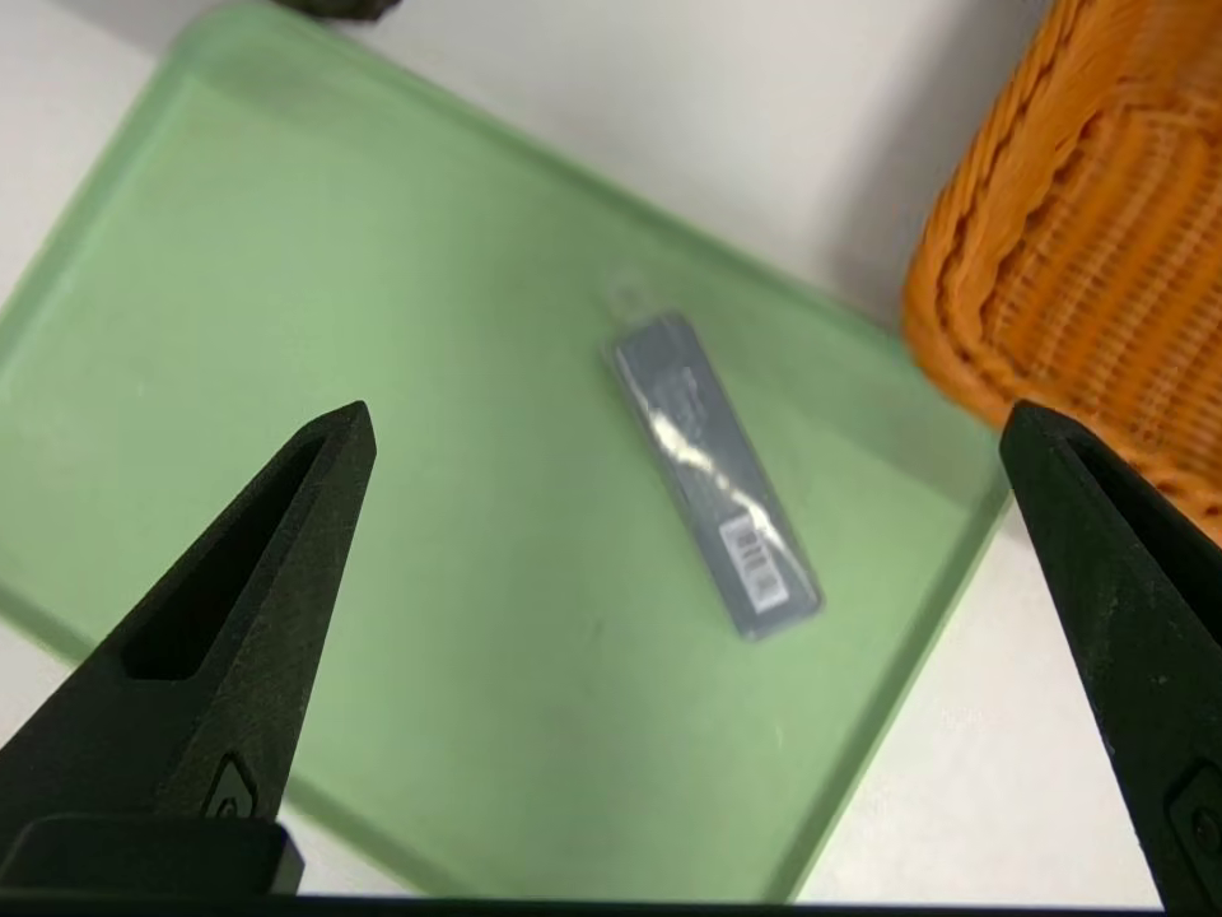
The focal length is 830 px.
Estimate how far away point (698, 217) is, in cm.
33.5
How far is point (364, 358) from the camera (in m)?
0.333
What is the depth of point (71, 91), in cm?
35.5
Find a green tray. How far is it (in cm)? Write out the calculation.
Position in the image: (327, 246)
Opposite edges: (31, 268), (878, 735)
Size in pixels = √((878 - 31)² + (735 - 268)²) = 967 px
Real size ≈ 38.8 cm
Distance from the camera = focal length · real size / size in pixels = 830 · 38.8 / 967 = 33.3 cm
